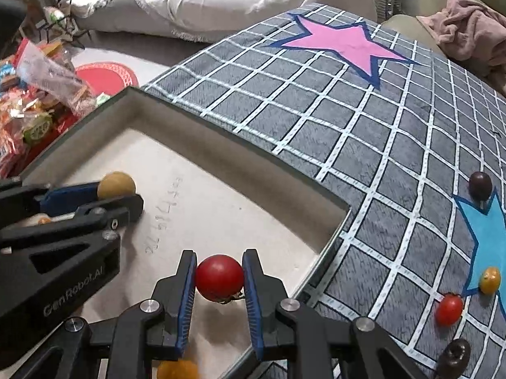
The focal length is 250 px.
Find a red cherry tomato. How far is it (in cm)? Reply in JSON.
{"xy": [220, 276], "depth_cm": 10.5}
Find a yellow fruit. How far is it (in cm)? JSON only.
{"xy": [177, 377], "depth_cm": 9.8}
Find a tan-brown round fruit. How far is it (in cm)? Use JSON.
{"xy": [116, 184], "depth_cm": 15.6}
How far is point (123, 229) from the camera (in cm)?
16.4
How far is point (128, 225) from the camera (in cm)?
16.5
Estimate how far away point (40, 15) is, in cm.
293.8
